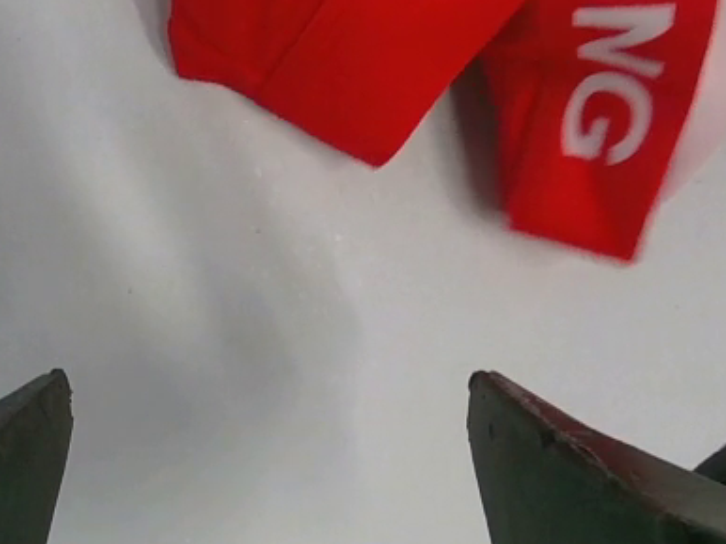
Work out whether point (687, 430) or point (540, 159) is the more distant one.
Point (687, 430).
How far back from the lens is point (209, 234)? No need to be exact.
Approx. 0.18 m.
Which is nearer to us in this shot, point (345, 285) or point (664, 294)?
Point (345, 285).
Depth reading at point (555, 456)? No need to be exact.
Approx. 0.11 m.
Quick one: depth of point (104, 386)? No need to be exact.
Approx. 0.17 m.
How much distance lies between point (104, 386) and point (345, 285), point to point? No need to be exact.
Approx. 0.07 m.
